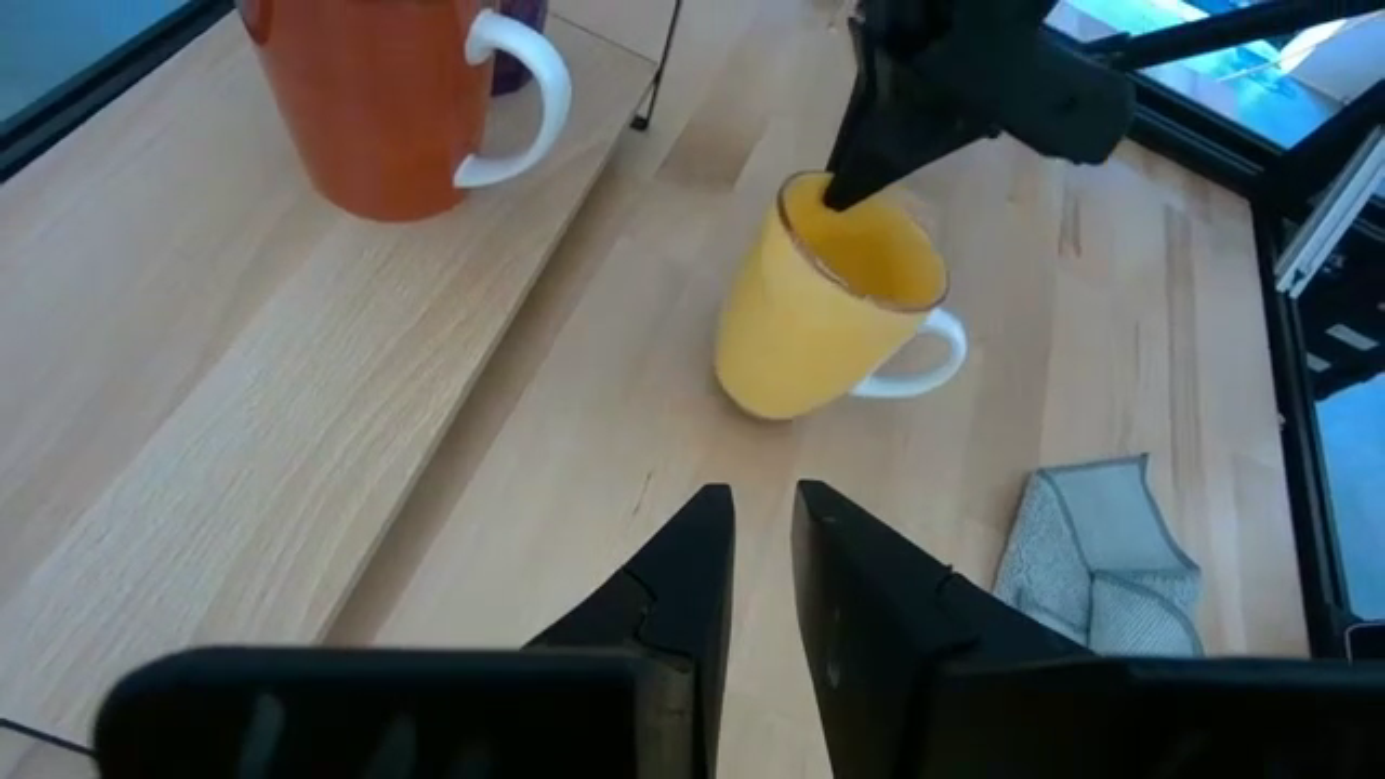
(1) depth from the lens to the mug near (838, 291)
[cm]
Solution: Maybe 27.4 centimetres.
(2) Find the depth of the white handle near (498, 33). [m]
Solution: Depth: 0.248 metres.
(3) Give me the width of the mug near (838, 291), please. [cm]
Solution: Probably around 9.9 centimetres.
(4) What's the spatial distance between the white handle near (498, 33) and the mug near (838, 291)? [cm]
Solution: About 15.6 centimetres, straight-line.
